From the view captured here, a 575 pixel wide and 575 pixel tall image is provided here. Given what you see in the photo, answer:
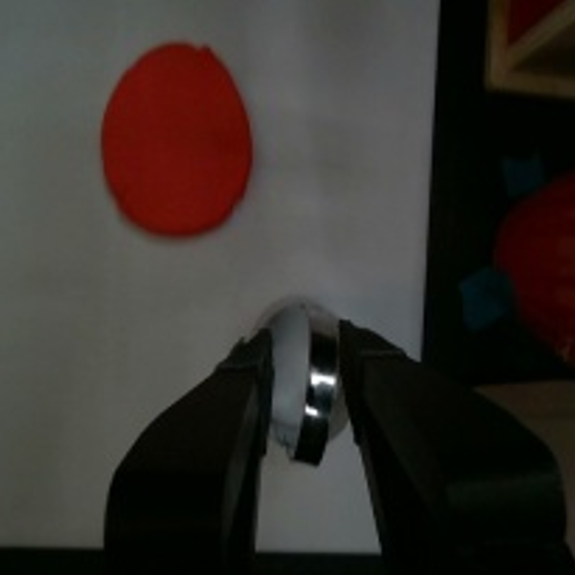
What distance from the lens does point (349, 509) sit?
254mm

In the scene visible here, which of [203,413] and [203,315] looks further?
[203,315]

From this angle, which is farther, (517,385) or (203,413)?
(517,385)

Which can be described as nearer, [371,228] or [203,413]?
[203,413]

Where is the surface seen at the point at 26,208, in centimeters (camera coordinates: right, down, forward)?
(-13.6, -3.1, 22.7)

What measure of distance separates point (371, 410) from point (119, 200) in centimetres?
16.7

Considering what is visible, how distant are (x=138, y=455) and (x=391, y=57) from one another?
0.714 ft

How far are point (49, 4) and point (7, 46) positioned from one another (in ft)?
0.088

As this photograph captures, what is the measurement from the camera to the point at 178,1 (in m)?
0.228

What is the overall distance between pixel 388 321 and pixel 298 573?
122mm

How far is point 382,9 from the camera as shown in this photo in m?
0.239

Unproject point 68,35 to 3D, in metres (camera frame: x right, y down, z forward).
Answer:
(-0.112, -0.097, 0.224)

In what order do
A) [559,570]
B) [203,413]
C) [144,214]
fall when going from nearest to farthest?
[559,570] < [203,413] < [144,214]

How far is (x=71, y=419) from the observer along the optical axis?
0.236 meters

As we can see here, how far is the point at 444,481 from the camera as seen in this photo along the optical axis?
72 mm

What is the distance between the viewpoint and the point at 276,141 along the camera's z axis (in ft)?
0.780

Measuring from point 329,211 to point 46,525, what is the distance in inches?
8.01

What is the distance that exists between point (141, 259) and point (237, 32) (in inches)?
4.08

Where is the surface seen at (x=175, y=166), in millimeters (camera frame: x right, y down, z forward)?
(-58, -47, 226)

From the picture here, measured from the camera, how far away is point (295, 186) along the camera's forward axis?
240mm

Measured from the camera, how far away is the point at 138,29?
0.744 feet

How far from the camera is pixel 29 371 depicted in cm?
23.2

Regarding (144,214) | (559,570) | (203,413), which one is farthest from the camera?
(144,214)
